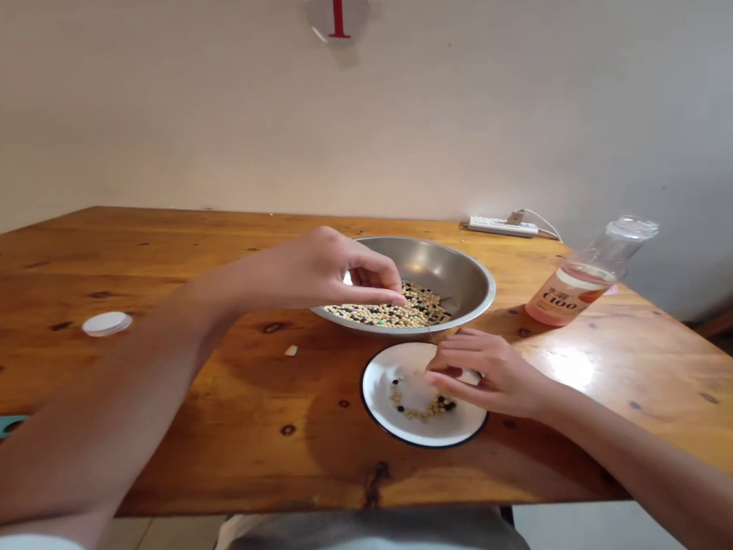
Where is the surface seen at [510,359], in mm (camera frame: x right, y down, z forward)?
(112, 86, 186)

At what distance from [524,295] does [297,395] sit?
38.0 centimetres

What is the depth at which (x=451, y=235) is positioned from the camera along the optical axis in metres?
0.609

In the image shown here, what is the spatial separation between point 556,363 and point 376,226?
0.526 metres

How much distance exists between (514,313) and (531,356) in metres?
0.093

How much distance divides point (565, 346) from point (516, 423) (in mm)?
157

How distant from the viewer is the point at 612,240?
259 mm

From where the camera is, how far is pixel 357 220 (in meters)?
0.675

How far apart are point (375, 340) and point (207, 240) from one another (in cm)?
44.4

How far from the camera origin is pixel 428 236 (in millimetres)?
602

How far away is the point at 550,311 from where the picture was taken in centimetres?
33.0

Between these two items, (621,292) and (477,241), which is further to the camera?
(477,241)

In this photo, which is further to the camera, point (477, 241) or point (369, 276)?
point (477, 241)

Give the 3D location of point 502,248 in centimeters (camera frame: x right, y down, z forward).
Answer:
(31.1, -8.2, 56.2)

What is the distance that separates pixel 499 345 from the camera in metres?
0.203

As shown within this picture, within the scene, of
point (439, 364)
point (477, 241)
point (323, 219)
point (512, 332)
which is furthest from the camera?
point (323, 219)

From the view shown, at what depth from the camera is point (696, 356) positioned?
29.9cm

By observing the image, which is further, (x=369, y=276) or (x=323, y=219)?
(x=323, y=219)

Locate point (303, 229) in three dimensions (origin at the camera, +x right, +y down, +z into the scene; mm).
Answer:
(-139, -137, 592)

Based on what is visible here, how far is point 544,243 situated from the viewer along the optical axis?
1.916 ft

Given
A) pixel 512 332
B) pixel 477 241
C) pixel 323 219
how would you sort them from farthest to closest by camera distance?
pixel 323 219
pixel 477 241
pixel 512 332

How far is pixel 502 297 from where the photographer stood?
39.8cm

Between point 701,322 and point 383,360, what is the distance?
5.440 ft
